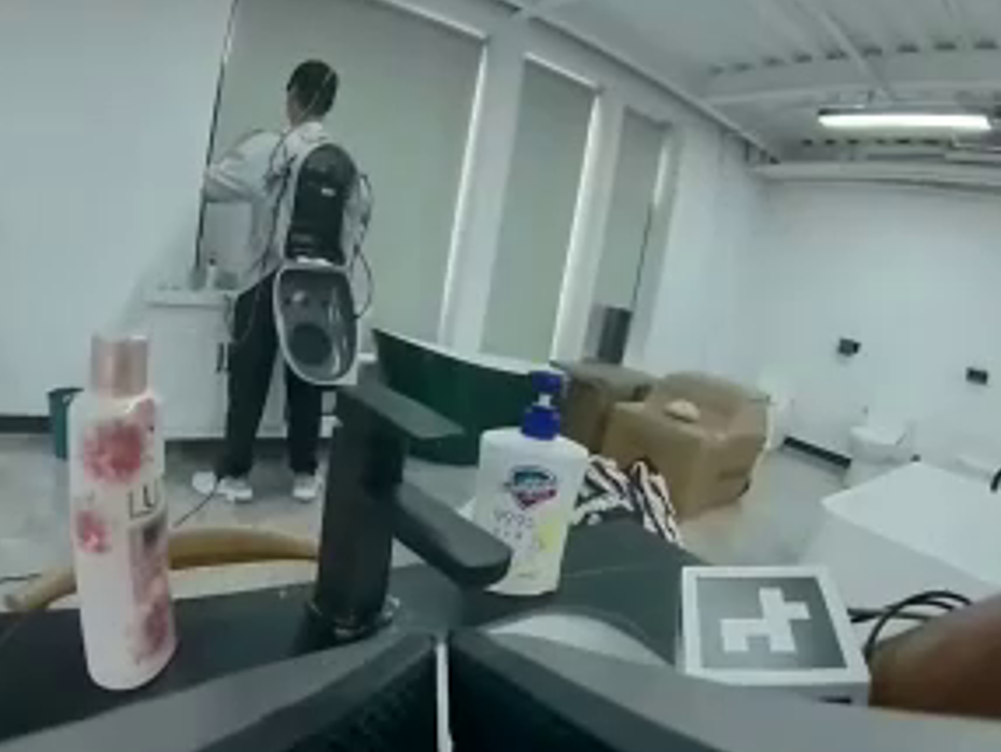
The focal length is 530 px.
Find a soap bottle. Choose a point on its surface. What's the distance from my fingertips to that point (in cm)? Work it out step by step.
Where the fingertips would meet: at (462, 605), depth ~ 11.0 cm
Soap bottle: at (533, 470), depth ~ 41.5 cm
Ahead = object depth - fingertip depth = 41.5 - 11.0 = 30.5 cm
Right of the fingertips ~ 7.9 cm
Down from the fingertips ~ 3.3 cm
Distance = sqrt(ahead**2 + right**2 + down**2) = sqrt(30.5**2 + 7.9**2 + 3.3**2) = 31.7 cm
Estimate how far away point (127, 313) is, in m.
2.379
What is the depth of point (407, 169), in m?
3.029
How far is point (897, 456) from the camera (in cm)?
313.0
